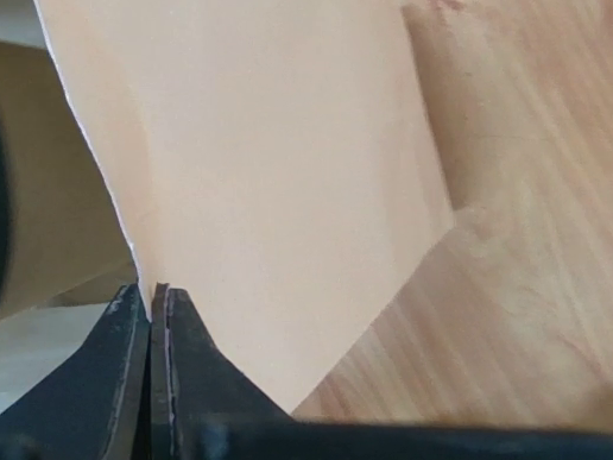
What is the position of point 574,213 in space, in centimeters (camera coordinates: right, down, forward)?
(11.8, -0.8, 37.8)

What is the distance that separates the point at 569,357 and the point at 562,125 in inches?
4.25

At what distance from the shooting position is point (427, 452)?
0.04 m

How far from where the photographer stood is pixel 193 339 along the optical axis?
11.0 centimetres

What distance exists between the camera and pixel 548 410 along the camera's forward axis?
39.6 centimetres

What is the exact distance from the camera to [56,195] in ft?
0.58

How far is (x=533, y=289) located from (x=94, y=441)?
0.34m

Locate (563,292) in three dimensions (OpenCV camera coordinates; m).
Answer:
(0.115, 0.029, 0.386)

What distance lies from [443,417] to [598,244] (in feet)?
0.37

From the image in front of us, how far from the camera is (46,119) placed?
0.571 feet

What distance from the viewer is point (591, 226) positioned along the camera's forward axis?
0.38 meters

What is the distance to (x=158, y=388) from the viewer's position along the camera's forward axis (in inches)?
3.69

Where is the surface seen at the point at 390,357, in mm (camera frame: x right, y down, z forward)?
(40, 65, 409)

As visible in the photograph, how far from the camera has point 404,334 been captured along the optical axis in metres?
0.41

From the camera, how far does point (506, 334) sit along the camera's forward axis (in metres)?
0.40
